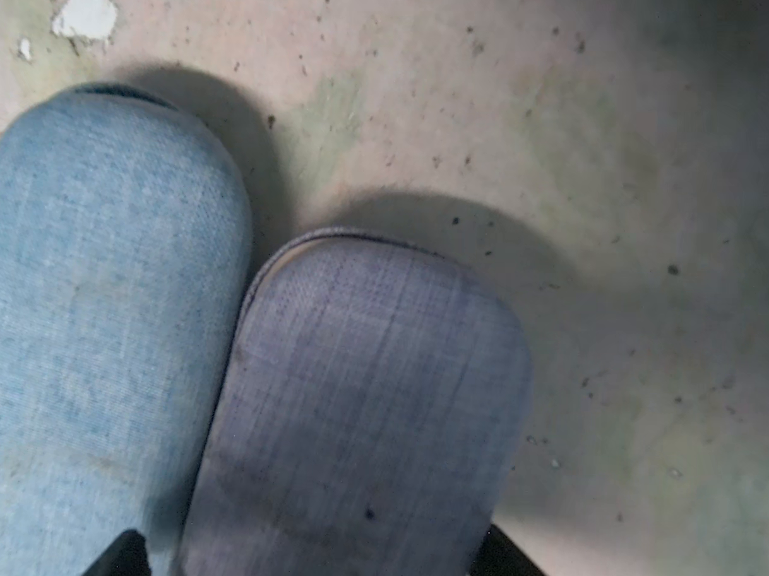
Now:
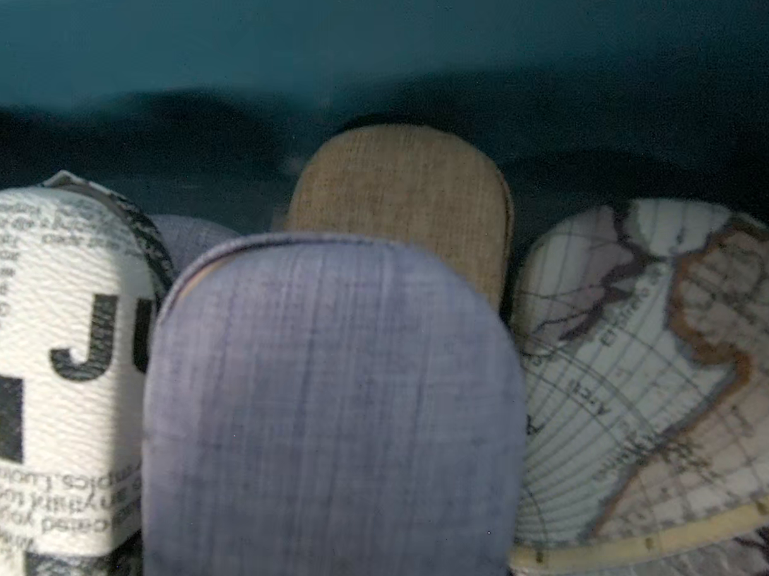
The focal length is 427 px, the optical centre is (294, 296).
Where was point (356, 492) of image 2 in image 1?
moved
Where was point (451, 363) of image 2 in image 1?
moved
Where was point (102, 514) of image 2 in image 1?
moved
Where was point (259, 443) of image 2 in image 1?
moved
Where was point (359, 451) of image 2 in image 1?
moved
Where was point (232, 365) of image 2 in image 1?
moved
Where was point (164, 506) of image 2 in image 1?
moved
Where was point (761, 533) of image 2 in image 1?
out of view
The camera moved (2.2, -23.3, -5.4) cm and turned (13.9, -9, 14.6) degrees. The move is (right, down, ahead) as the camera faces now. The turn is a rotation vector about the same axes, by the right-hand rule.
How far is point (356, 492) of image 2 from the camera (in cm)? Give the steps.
Match in image 1: it moved, so can't triangulate
Depth by eye ≈ 6.2 cm
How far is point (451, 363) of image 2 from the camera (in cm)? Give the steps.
Match in image 1: it moved, so can't triangulate
Depth by eye ≈ 6.2 cm
